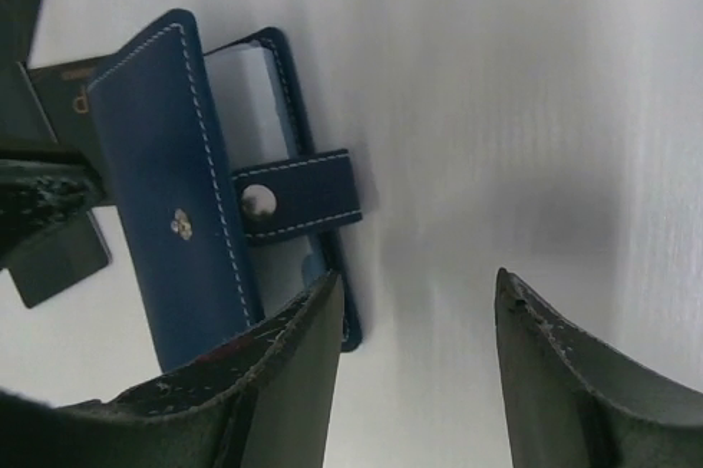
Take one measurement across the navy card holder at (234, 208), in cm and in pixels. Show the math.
True size: about 6.0 cm
Edge pixels: (118, 205), (313, 150)
Apparent size = sqrt((313 - 118)^2 + (205 - 150)^2) = 203 px
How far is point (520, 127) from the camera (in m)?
0.154
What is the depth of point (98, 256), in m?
0.211
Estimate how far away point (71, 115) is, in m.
0.207
